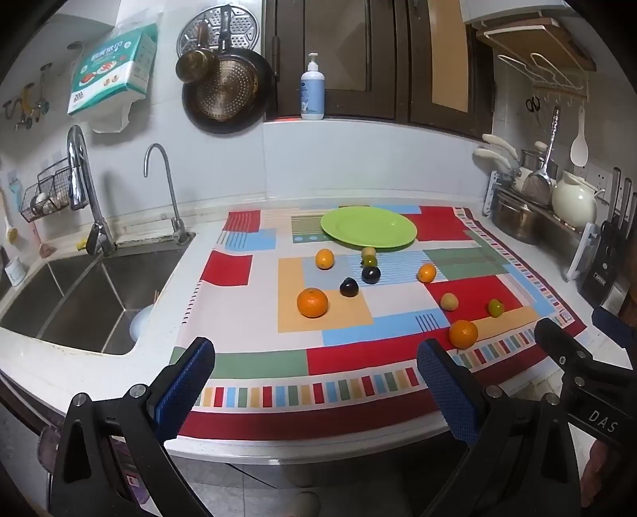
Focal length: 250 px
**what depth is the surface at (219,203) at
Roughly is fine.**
60 cm

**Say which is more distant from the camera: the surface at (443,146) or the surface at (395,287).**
The surface at (443,146)

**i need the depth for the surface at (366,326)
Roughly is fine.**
31 cm

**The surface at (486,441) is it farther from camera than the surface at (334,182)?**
No

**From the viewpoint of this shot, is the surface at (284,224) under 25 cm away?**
No

